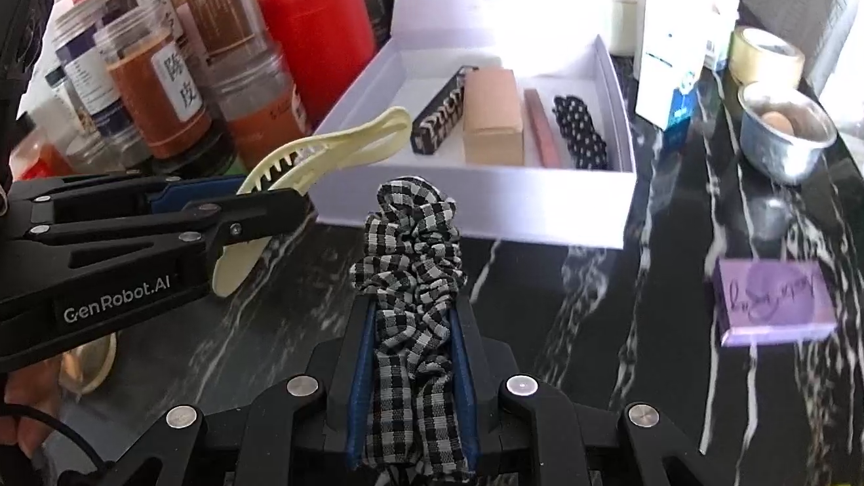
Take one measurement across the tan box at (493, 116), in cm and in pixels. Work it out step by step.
Real size ~ 4.4 cm
Edge pixels: (463, 118), (521, 116)
Size in the image = sqrt((521 - 463)**2 + (118 - 116)**2) = 58 px
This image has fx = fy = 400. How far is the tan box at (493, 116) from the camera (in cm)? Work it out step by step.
Depth = focal length * real size / size in the image = 400 * 4.4 / 58 = 30.3 cm
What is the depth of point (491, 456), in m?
0.07
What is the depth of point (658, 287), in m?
0.21
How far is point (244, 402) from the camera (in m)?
0.21
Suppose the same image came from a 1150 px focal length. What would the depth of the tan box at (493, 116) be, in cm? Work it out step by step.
Depth = focal length * real size / size in the image = 1150 * 4.4 / 58 = 87.2 cm
